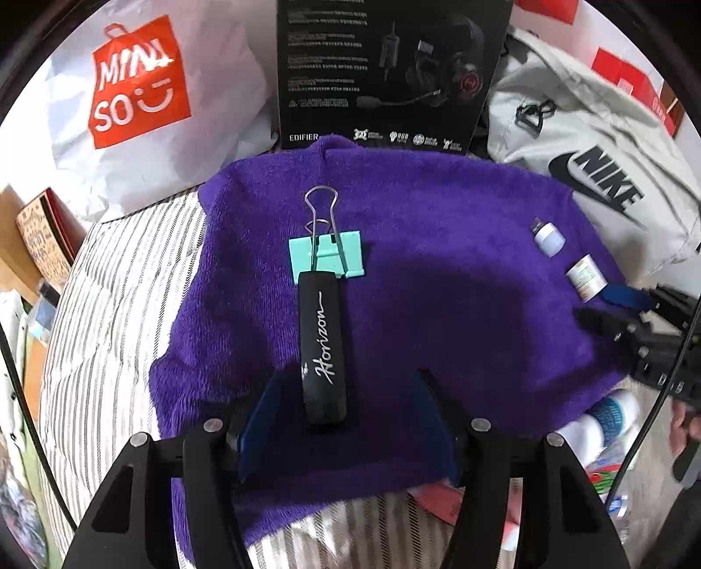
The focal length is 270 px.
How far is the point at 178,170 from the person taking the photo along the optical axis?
17.0 cm

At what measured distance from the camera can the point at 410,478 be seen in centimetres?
9.8

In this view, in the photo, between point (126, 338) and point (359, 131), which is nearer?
point (126, 338)

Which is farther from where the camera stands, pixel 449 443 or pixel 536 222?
pixel 536 222

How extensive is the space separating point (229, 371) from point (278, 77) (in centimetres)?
23.7

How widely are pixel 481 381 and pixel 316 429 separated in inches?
3.64

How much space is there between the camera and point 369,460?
0.108 m

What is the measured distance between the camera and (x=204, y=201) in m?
0.165

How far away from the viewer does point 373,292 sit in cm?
15.6

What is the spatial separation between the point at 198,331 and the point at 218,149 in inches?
6.68

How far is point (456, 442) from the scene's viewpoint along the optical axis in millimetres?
66

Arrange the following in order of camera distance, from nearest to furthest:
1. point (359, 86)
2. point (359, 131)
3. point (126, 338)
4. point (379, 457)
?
1. point (379, 457)
2. point (126, 338)
3. point (359, 86)
4. point (359, 131)

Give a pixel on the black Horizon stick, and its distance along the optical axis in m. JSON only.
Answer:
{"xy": [323, 345], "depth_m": 0.126}

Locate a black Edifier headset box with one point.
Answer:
(389, 70)

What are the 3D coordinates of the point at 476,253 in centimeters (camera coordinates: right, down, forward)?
(9.6, -3.8, 18.0)

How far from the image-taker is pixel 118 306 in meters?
0.147

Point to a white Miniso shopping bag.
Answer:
[131,101]

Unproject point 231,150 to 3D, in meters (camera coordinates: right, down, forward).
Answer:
(-0.103, -0.137, 0.197)

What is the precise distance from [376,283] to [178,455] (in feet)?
0.438

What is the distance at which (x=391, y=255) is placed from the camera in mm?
172
